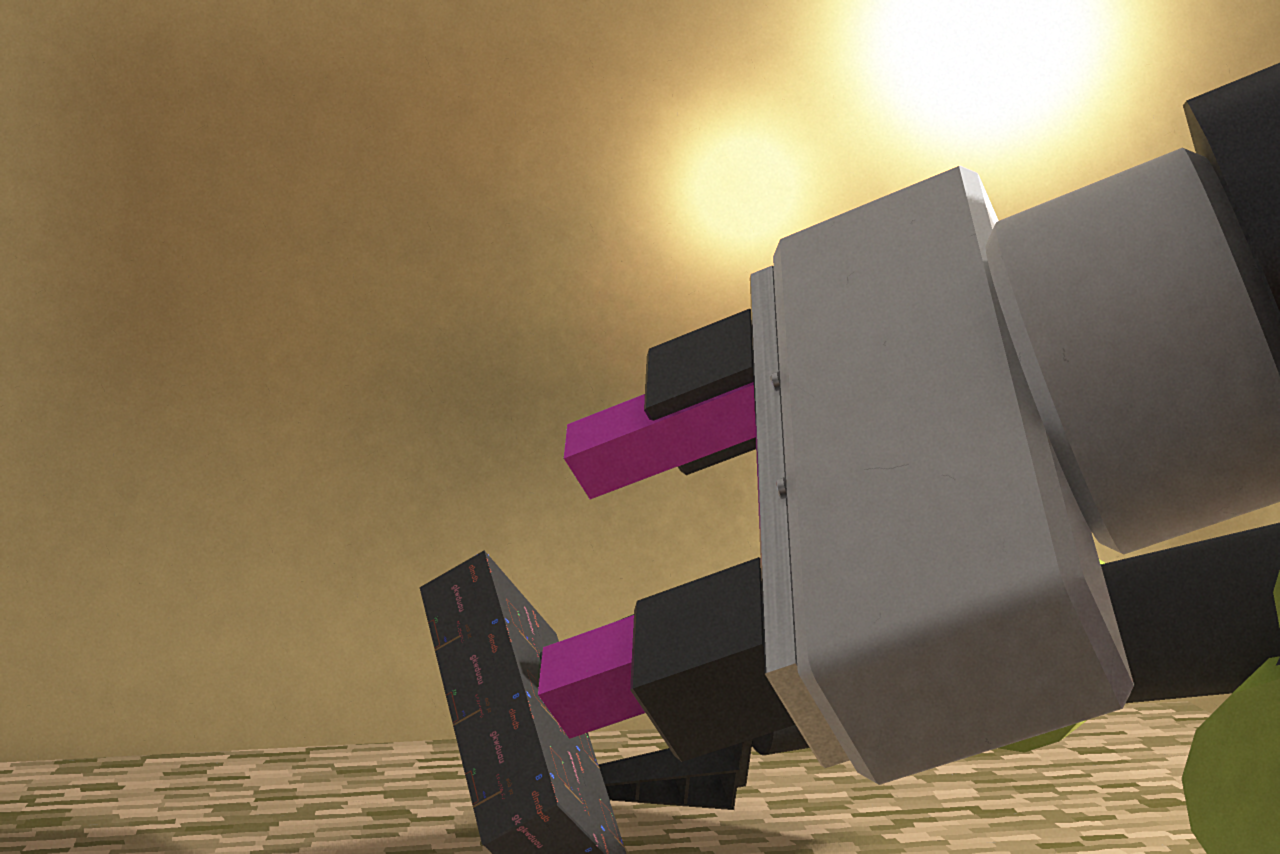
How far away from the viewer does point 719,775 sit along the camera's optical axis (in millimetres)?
1022

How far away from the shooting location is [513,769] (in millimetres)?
868

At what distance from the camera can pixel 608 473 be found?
379mm

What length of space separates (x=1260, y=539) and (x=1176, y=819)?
451 millimetres

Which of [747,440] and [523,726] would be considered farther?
[523,726]

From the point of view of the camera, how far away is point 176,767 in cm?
128.0

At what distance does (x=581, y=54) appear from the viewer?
3.62m

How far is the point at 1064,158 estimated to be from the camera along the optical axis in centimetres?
370.7

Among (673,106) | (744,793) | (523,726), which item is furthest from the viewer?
(673,106)

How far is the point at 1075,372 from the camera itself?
296 mm

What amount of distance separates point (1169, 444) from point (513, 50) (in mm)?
3418

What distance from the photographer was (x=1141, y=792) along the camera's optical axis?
1.23 meters

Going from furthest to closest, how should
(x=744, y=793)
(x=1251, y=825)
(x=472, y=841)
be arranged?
1. (x=744, y=793)
2. (x=472, y=841)
3. (x=1251, y=825)

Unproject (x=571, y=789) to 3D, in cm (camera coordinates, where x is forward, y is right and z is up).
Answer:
(87.9, -3.3, -17.6)

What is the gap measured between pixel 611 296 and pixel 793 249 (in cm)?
330.6

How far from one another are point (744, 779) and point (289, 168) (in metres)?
2.81

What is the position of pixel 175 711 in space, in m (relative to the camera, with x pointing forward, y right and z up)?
(3.709, -0.953, -0.584)

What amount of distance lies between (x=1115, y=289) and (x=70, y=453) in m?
3.56

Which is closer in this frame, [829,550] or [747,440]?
[829,550]

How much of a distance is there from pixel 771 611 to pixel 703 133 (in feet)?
11.21

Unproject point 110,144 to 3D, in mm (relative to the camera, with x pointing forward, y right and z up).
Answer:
(3581, -1049, 560)

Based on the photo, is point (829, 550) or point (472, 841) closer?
point (829, 550)

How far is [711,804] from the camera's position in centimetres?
100.3
